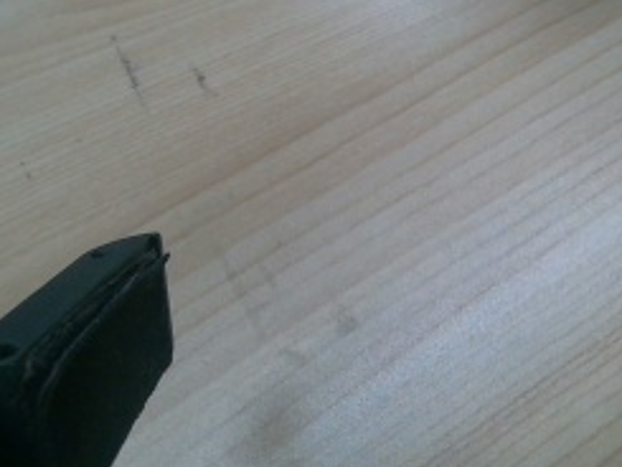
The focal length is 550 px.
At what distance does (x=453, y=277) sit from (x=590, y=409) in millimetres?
47

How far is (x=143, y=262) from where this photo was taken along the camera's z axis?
0.09 meters

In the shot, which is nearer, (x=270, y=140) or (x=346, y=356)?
(x=346, y=356)

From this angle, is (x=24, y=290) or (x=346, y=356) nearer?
(x=346, y=356)

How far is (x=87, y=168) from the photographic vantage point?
0.18 meters

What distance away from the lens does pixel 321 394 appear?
14.1cm

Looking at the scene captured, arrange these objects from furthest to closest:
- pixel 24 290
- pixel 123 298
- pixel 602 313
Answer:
pixel 24 290 → pixel 602 313 → pixel 123 298

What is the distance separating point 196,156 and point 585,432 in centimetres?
13.6

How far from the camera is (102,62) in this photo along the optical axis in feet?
0.67

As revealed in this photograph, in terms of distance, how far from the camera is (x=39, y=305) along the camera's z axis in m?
0.07

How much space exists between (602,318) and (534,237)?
28 mm

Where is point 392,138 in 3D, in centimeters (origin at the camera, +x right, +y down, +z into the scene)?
(2.6, -3.0, 17.3)

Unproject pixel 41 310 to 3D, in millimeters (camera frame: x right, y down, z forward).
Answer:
(-33, 10, 71)

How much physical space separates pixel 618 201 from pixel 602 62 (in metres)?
0.06

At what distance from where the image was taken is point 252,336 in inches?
5.91

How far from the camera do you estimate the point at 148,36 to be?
0.21m

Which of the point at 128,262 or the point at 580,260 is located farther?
the point at 580,260

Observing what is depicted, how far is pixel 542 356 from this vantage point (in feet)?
0.45

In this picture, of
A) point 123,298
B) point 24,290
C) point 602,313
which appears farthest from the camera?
point 24,290

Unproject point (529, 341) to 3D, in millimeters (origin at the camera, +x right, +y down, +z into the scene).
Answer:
(57, 28, 139)

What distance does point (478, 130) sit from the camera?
17.0 centimetres
